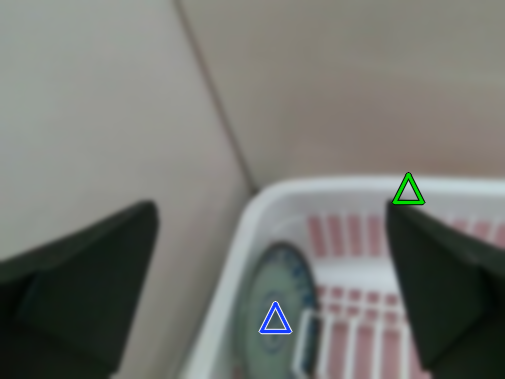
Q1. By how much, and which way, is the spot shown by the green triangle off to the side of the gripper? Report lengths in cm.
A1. right by 11.8

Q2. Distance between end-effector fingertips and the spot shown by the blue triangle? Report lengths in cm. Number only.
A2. 23.8

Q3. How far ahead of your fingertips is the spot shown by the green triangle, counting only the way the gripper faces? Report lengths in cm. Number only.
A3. 11.9

